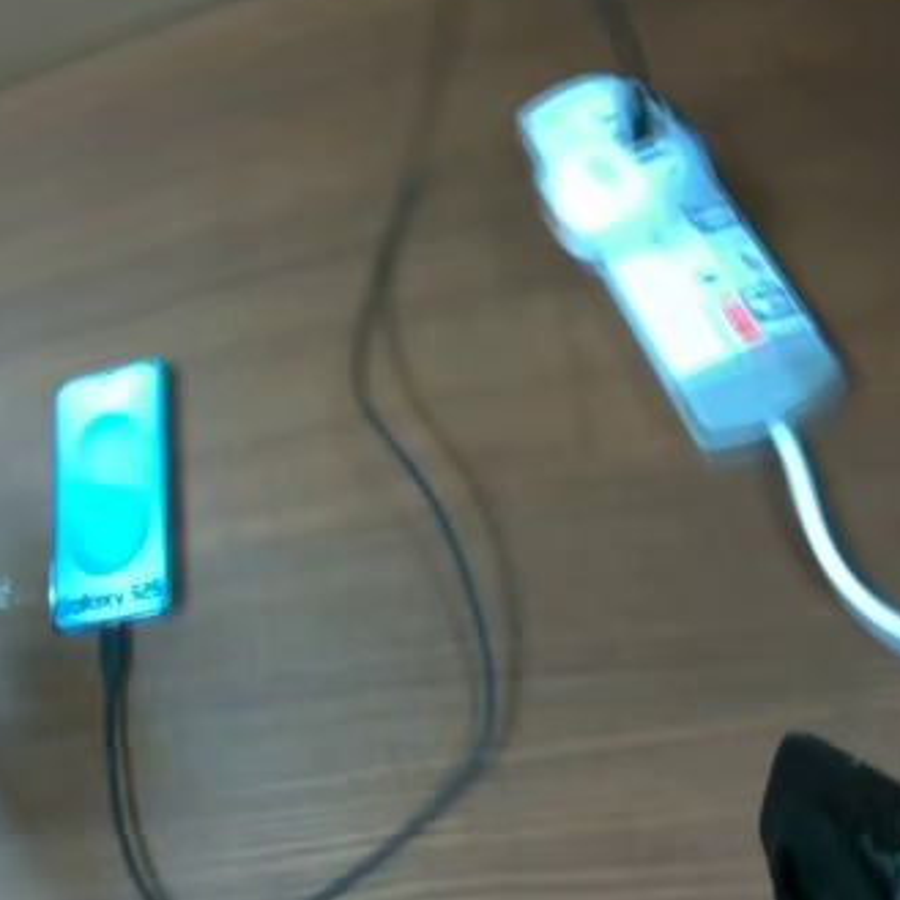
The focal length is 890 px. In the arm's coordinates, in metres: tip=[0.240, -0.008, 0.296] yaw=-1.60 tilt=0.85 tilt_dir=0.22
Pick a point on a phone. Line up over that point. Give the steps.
Phone: pixel (113, 406)
Going straight down, the gripper lands at: (535, 804)
Error right in the image: about -0.218 m
Error up in the image: about 0.207 m
Image right, in the arm's axes = (cos(yaw), sin(yaw)) = (cos(-1.60), sin(-1.60)) = (-0.029, -1.000)
Image up, in the arm's axes = (-sin(yaw), cos(yaw)) = (1.000, -0.029)
Move = error right * image right + error up * image up = -0.218 * (-0.029, -1.000) + 0.207 * (1.000, -0.029) = (0.213, 0.212) m
Target = tip + move = (0.240, -0.008) + (0.213, 0.212) = (0.453, 0.204) m
Distance to move = sqrt(0.213^2 + 0.212^2) = 0.301 m
Lined up before the move (within 0.02 m)? 0.301 >= 0.02, so no
